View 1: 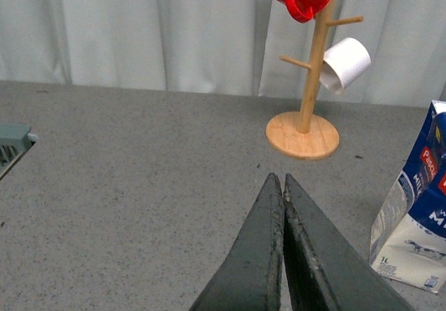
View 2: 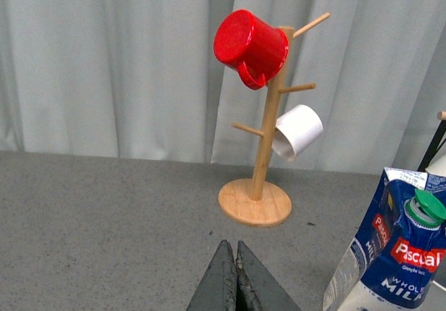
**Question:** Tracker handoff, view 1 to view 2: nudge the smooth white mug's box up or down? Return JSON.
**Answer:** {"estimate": "down"}

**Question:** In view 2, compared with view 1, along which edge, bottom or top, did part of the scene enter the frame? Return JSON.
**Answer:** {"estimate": "top"}

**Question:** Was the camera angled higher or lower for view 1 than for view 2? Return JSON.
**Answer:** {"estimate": "lower"}

